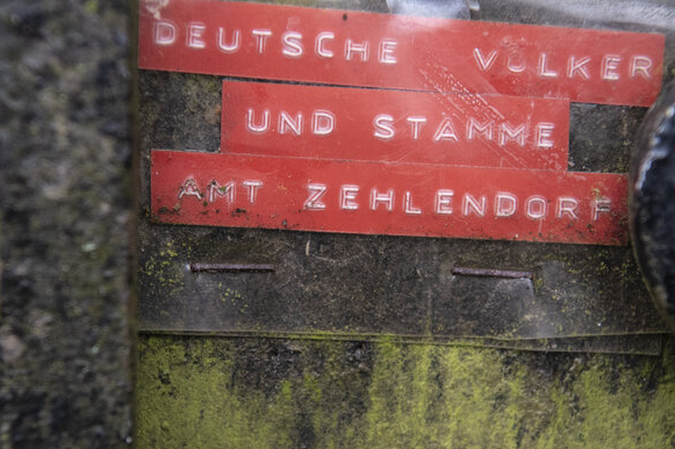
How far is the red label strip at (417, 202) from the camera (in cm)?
20.0
